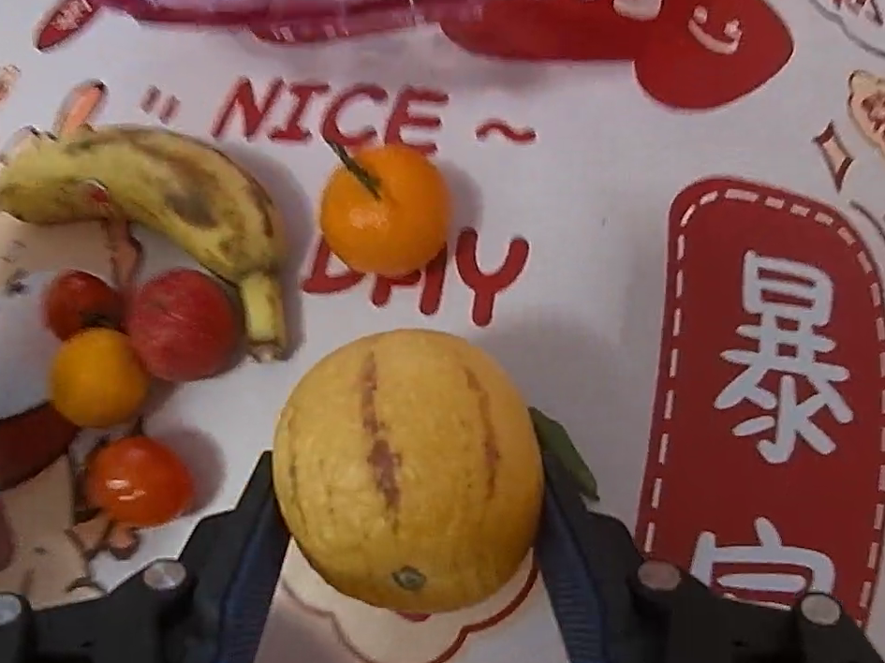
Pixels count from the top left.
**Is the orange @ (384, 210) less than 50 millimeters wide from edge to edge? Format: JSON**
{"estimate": true}

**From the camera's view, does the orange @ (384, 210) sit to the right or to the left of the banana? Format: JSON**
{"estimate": "right"}

